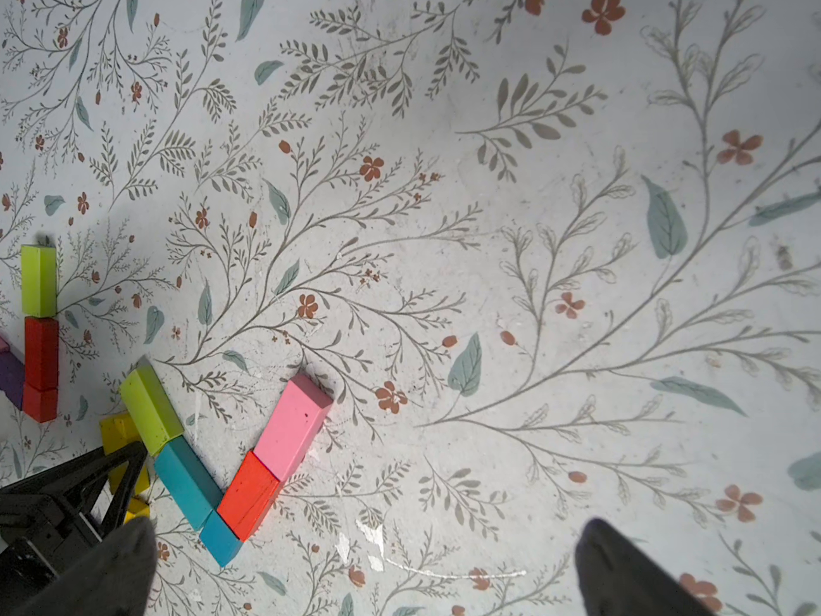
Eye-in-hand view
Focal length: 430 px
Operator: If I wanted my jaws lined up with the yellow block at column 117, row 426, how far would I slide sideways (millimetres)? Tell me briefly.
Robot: Approximately 206 mm to the left.
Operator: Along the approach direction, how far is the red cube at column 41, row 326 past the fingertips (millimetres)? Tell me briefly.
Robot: 274 mm in the pointing direction.
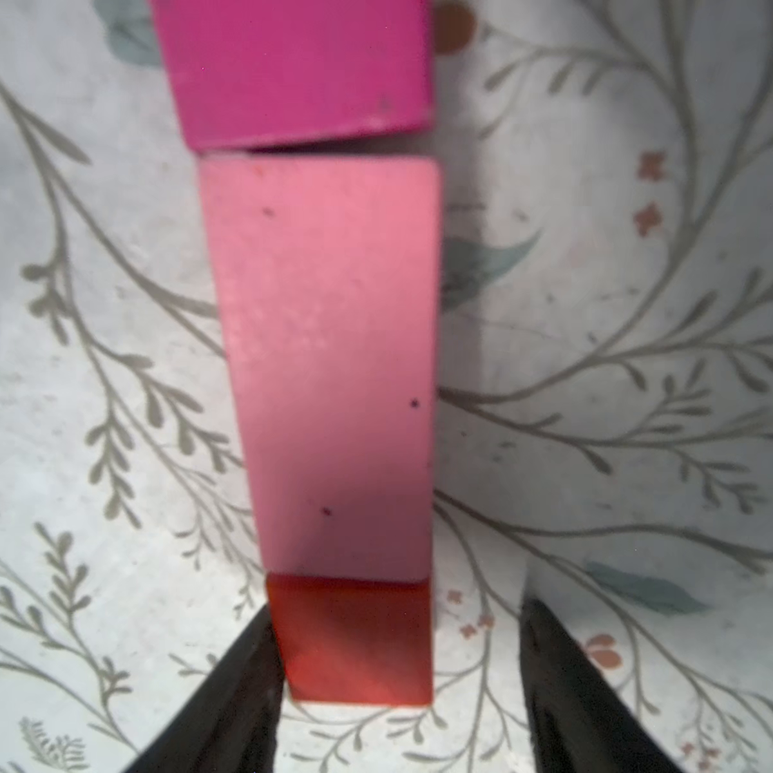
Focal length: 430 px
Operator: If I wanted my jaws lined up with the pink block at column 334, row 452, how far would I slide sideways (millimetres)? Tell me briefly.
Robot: Approximately 11 mm to the left.
